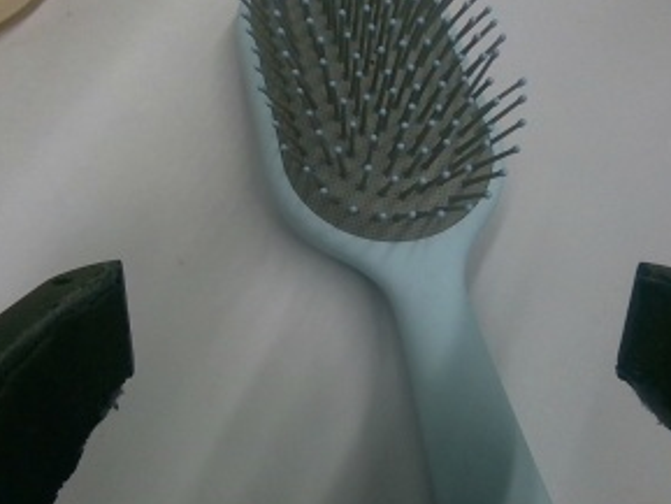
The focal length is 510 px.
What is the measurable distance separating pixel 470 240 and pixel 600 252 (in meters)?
0.051

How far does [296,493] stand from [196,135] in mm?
112

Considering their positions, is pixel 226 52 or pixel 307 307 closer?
pixel 307 307

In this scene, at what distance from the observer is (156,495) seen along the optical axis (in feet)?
0.427

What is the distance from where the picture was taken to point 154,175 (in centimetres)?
16.0

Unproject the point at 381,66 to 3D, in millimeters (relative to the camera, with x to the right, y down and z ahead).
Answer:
(13, -53, 142)

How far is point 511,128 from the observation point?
0.548 ft

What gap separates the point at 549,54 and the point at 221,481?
17.9 centimetres

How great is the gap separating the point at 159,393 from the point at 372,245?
0.234 ft

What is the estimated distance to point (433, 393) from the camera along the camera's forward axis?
12.5 centimetres

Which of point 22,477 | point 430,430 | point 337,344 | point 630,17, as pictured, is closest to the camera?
point 22,477

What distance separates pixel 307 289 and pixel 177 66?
0.301ft

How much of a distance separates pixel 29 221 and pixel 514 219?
0.496 feet

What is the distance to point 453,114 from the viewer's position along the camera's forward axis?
0.465ft

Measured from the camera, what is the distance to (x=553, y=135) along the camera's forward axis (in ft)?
0.565

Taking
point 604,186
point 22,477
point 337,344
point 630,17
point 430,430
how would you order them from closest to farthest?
point 22,477, point 430,430, point 337,344, point 604,186, point 630,17

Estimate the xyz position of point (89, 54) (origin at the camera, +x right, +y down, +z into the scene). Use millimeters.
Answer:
(-86, -69, 173)

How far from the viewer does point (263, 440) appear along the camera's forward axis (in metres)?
0.136

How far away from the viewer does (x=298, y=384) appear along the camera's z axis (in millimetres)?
141

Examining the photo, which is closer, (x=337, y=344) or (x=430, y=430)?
(x=430, y=430)

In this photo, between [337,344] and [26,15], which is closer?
[337,344]

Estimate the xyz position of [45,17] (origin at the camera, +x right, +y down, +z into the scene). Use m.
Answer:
(-0.104, -0.084, 0.177)

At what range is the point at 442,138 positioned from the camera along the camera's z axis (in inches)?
5.46
